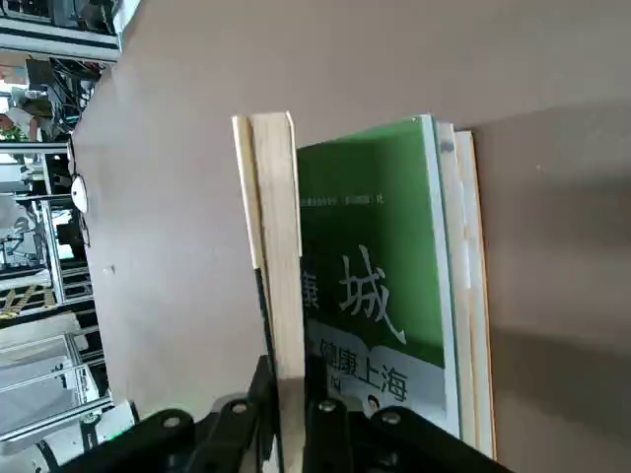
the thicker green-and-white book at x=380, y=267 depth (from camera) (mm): 196
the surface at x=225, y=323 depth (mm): 497
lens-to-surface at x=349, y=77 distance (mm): 255
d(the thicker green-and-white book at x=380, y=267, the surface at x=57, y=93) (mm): 1561
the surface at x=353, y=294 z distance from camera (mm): 218
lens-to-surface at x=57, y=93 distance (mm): 1326
